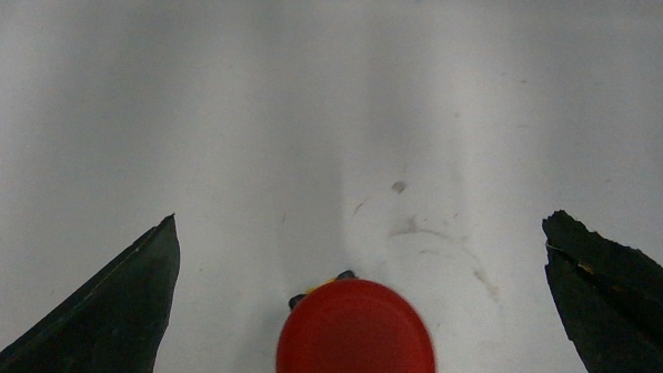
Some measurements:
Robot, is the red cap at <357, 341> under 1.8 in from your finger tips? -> Yep
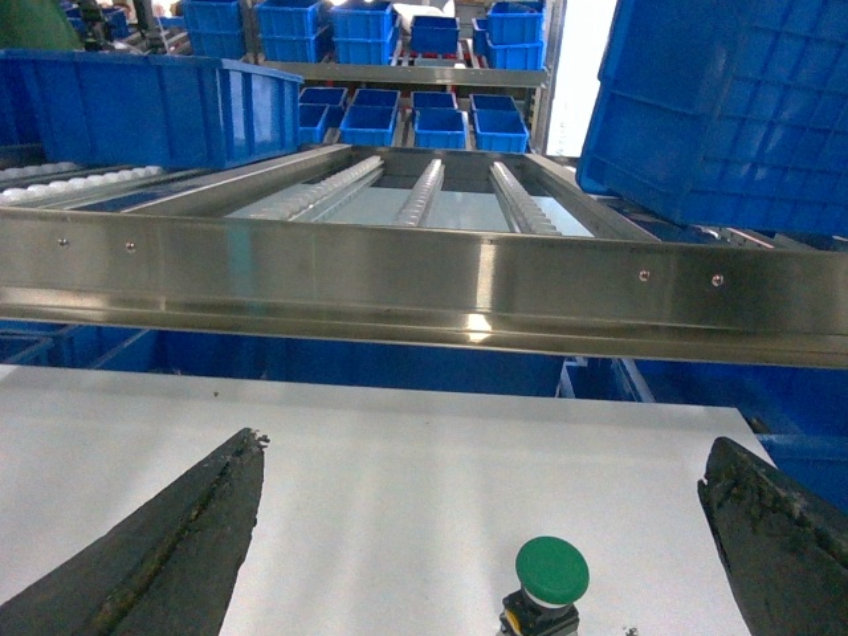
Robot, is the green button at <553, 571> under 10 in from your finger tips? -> Yep
